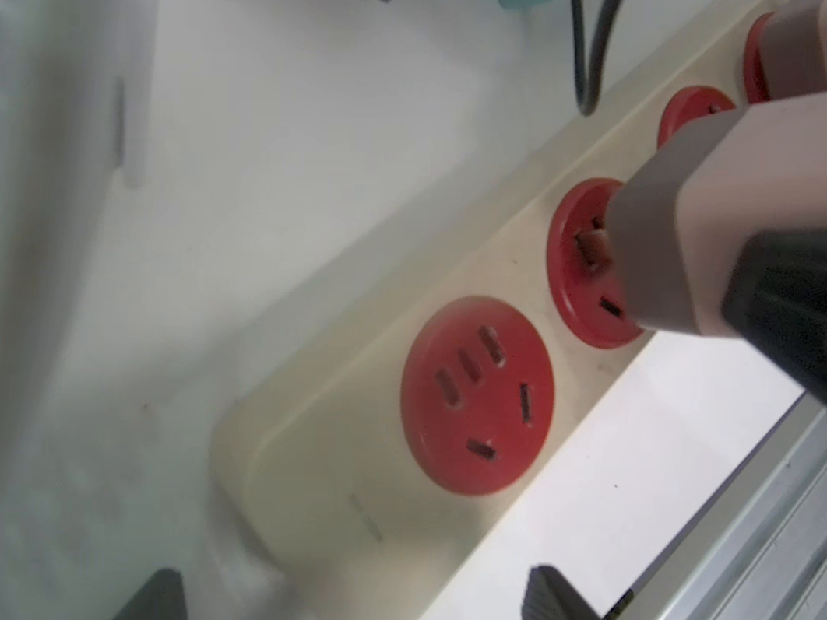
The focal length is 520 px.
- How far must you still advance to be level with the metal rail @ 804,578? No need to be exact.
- 7 centimeters.
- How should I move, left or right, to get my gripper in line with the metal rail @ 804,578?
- Right.
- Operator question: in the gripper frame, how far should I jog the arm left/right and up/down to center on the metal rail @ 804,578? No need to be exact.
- Right 17 centimeters / down 9 centimeters.
